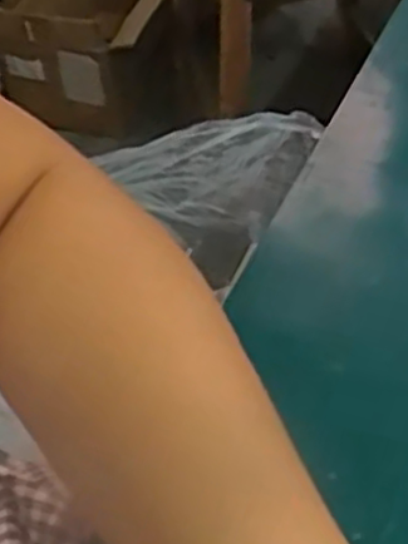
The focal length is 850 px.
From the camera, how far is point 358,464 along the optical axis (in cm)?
32.5

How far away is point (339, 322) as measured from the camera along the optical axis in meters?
0.369

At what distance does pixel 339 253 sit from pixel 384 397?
3.08 inches

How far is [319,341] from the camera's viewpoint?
36.6cm

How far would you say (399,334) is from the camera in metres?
0.359

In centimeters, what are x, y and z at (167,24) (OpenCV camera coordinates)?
(-5.9, -41.8, 144.9)

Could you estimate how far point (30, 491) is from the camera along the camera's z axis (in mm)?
443

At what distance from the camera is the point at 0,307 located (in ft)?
0.920

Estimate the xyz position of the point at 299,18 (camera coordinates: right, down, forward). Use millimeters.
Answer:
(176, -465, 1551)

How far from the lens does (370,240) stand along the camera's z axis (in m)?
0.392

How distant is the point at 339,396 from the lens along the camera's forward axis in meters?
0.347

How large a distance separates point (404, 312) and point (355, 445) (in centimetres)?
6.7

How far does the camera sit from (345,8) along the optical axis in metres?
1.468

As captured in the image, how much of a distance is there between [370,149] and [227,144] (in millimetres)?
250

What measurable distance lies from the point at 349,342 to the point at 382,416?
39 mm

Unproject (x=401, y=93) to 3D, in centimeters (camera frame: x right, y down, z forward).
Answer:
(11.1, -10.0, 47.0)
